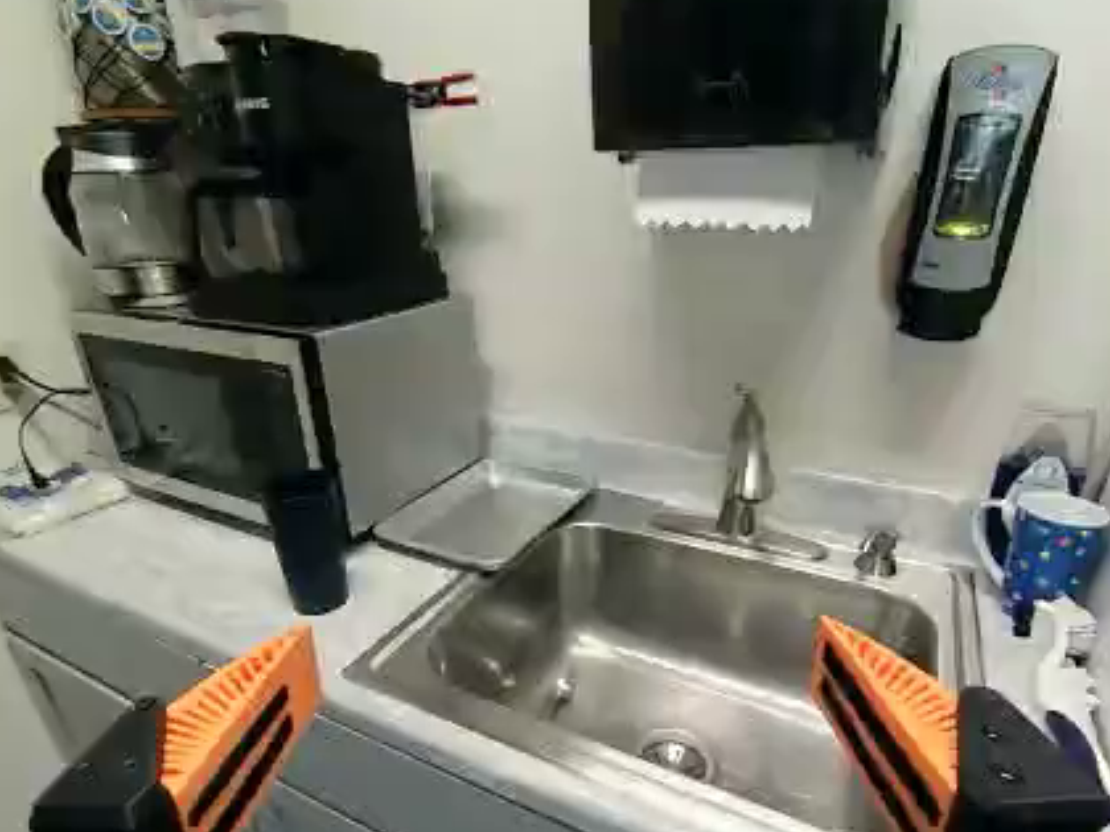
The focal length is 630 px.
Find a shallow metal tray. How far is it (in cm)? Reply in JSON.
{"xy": [487, 513], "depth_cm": 103.9}
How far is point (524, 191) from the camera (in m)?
1.00
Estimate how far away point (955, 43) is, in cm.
69.0
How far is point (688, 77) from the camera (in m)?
0.65
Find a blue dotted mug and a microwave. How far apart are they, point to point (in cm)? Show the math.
Blue dotted mug: at (1055, 526), depth ≈ 69.0 cm
Microwave: at (215, 408), depth ≈ 88.4 cm
Gap across the image ≈ 104.2 cm
Depth gap = 88.4 − 69.0 = 19.4 cm
Distance = √(gap across the image² + depth gap²) = √(104.2² + 19.4²) = 106.0 cm
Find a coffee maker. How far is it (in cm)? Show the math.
Location: (305, 231)
Edge pixels: (186, 183), (413, 174)
Apparent span = √((413 − 186)² + (183 − 174)²) = 227 px
True span ≈ 29.9 cm
Depth = focal length × true span / apparent span = 630 × 29.9 / 227 = 83.0 cm
